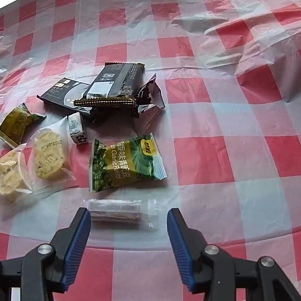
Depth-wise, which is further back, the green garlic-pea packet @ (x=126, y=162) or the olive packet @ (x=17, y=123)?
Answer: the olive packet
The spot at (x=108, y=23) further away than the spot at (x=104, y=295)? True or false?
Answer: true
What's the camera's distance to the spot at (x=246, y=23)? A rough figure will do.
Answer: about 0.25 m
